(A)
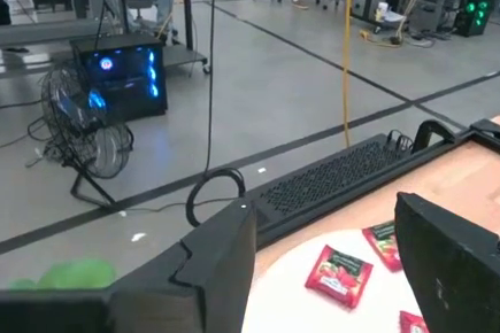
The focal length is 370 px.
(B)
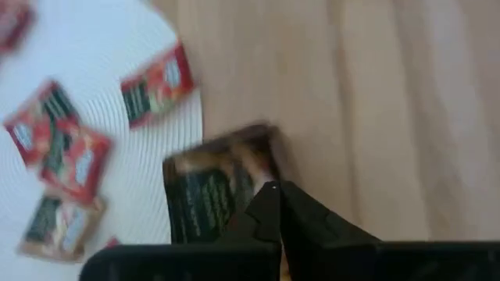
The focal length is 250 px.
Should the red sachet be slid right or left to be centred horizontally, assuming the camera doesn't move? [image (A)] left
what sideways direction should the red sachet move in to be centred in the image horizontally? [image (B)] right
